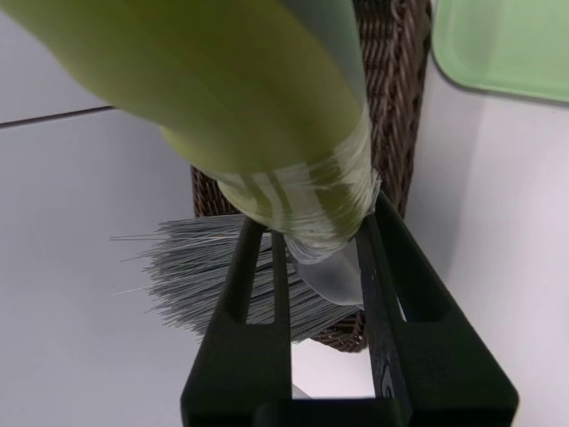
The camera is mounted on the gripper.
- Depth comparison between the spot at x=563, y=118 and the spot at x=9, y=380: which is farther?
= spot at x=9, y=380
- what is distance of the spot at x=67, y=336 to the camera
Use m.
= 0.378
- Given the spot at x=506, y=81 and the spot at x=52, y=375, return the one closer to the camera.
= spot at x=506, y=81
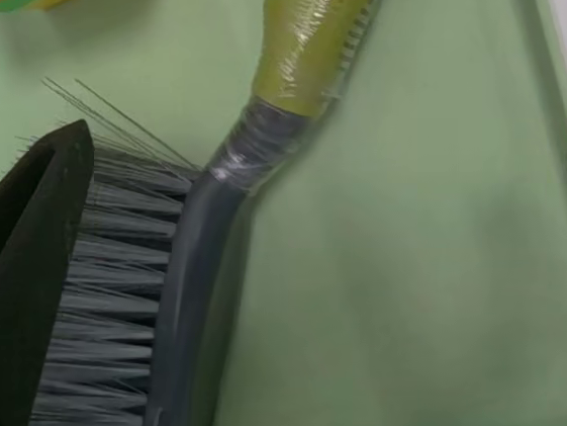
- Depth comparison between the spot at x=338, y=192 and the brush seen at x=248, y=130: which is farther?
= spot at x=338, y=192
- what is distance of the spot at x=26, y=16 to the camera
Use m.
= 0.223
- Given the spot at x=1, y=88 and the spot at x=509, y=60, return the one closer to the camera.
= spot at x=509, y=60
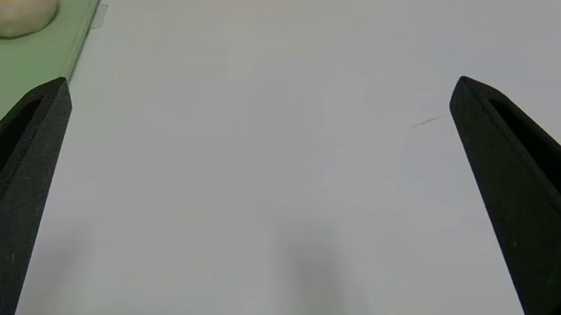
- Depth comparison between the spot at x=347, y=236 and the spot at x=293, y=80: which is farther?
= spot at x=293, y=80
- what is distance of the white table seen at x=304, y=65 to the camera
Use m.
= 0.310
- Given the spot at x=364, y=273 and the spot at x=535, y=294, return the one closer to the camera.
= spot at x=535, y=294
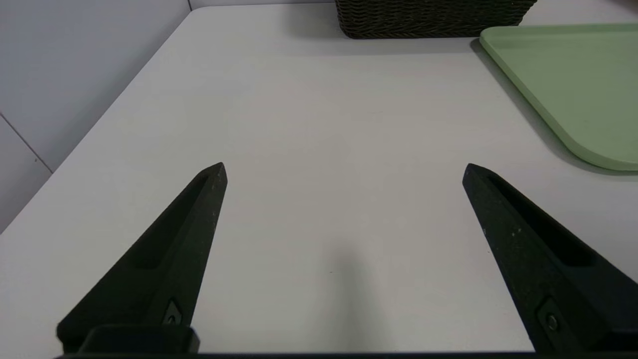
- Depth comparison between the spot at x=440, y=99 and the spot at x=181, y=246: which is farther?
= spot at x=440, y=99
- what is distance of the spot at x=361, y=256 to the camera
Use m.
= 0.200
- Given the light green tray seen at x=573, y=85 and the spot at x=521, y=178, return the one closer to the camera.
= spot at x=521, y=178
